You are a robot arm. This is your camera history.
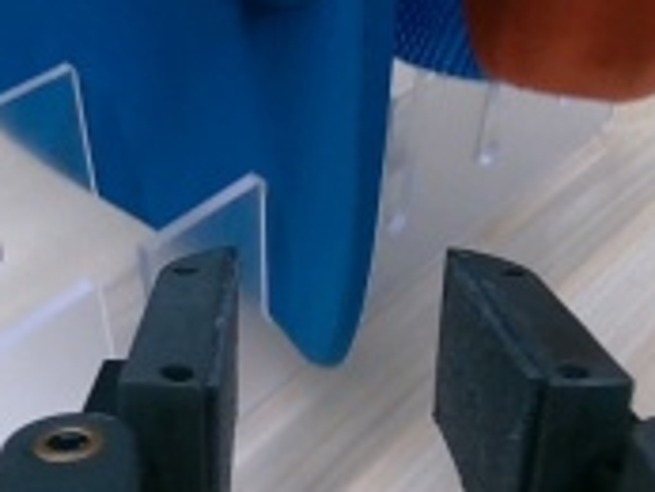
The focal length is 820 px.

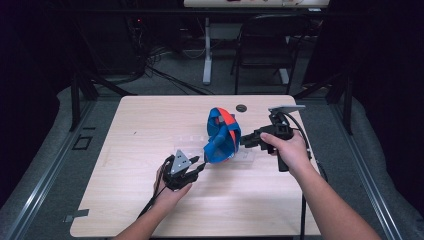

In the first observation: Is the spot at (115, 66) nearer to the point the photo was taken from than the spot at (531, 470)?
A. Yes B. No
B
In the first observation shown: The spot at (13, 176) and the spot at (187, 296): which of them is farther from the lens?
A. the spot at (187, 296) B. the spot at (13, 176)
B
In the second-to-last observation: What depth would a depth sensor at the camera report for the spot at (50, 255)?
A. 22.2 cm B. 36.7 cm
A
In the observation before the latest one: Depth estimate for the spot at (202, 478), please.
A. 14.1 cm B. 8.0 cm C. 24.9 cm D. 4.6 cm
B
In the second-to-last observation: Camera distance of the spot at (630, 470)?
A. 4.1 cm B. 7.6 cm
B
